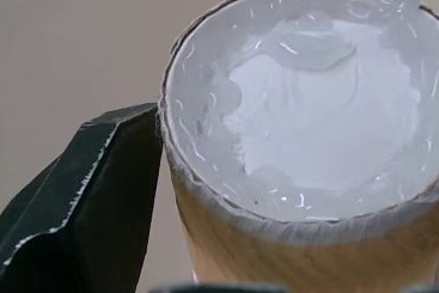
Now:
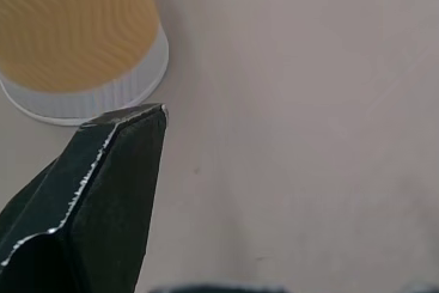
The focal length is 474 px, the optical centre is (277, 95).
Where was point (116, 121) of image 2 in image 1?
on the gripper
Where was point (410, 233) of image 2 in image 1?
out of view
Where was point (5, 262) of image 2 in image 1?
on the gripper
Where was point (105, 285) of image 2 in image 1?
on the gripper
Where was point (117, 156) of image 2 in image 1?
on the gripper
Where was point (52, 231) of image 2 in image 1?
on the gripper
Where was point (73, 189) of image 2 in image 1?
on the gripper
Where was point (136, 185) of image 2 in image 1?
on the gripper
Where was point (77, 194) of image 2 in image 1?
on the gripper
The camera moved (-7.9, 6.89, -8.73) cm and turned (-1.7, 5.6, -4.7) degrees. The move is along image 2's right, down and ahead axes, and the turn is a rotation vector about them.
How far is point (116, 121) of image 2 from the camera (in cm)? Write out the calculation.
In image 1: it moves with the camera, so can't triangulate
Depth ≈ 8.0 cm
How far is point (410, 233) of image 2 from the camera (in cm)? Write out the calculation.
In image 1: out of view, so can't triangulate
Depth ≈ 18.7 cm
